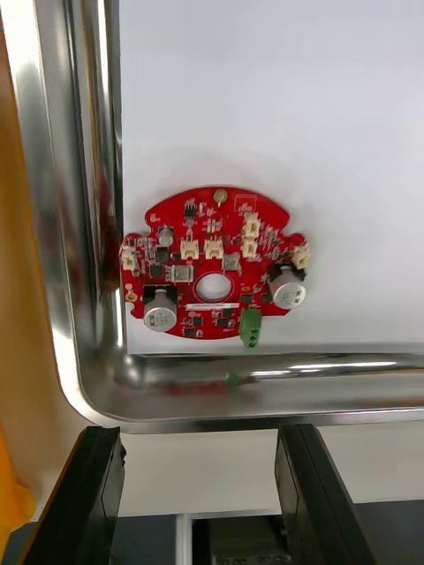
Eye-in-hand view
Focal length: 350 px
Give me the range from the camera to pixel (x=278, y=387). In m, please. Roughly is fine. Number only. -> 0.20
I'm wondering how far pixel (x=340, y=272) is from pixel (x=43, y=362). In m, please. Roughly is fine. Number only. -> 0.17
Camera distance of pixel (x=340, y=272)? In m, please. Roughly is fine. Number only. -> 0.19
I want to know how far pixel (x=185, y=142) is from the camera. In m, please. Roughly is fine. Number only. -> 0.15
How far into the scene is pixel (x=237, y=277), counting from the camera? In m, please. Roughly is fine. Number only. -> 0.17
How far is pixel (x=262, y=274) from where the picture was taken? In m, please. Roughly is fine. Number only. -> 0.17
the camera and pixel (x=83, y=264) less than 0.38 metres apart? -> Yep.
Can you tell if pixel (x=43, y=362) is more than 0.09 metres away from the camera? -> Yep.
